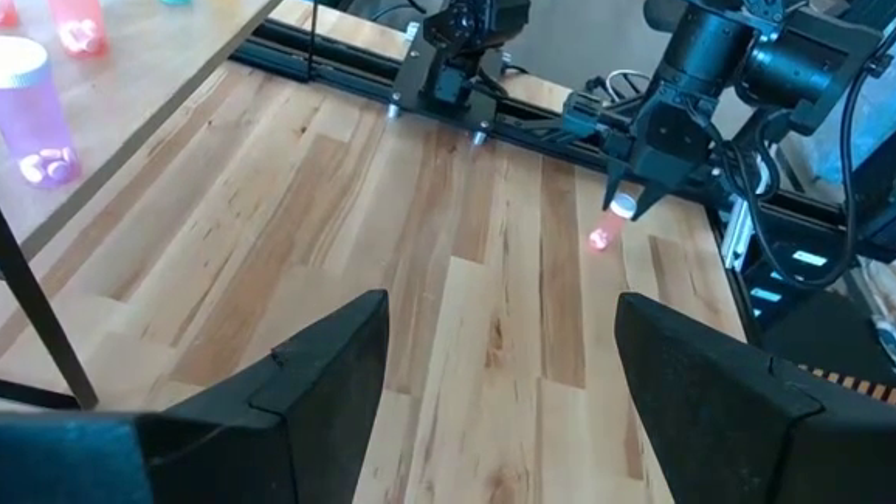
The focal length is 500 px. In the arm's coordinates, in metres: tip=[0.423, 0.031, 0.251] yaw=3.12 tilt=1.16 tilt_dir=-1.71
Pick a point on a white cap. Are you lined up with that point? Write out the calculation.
White cap: at (6, 59)
Where the gripper would land, going straight down: below the image
Gap right in the image ≈ -0.185 m
Gap up in the image ≈ 0.120 m
Image right, in the arm's axes = (cos(yaw), sin(yaw)) = (cos(3.12), sin(3.12)) = (-1.000, 0.022)
Image up, in the arm's axes = (-sin(yaw), cos(yaw)) = (-0.022, -1.000)
Move = gap right × image right + gap up × image up = -0.185 × (-1.000, 0.022) + 0.120 × (-0.022, -1.000) = (0.182, -0.124) m
New position = tip + move = (0.423, 0.031) + (0.182, -0.124) = (0.605, -0.093) m
Length of the move = √(0.182² + (-0.124)²) = 0.220 m
Lined up (within 0.02 m)? 0.220 ≥ 0.02, so no
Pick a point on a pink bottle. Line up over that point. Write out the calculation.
Pink bottle: at (89, 45)
Where the gripper would land, going straight down: below the image
Gap right in the image ≈ -0.217 m
Gap up in the image ≈ 0.221 m
Image right, in the arm's axes = (cos(yaw), sin(yaw)) = (cos(3.12), sin(3.12)) = (-1.000, 0.022)
Image up, in the arm's axes = (-sin(yaw), cos(yaw)) = (-0.022, -1.000)
Move = gap right × image right + gap up × image up = -0.217 × (-1.000, 0.022) + 0.221 × (-0.022, -1.000) = (0.212, -0.226) m
New position = tip + move = (0.423, 0.031) + (0.212, -0.226) = (0.635, -0.195) m
Length of the move = √(0.212² + (-0.226)²) = 0.310 m
Lined up before moving (within 0.02 m)? 0.310 ≥ 0.02, so no
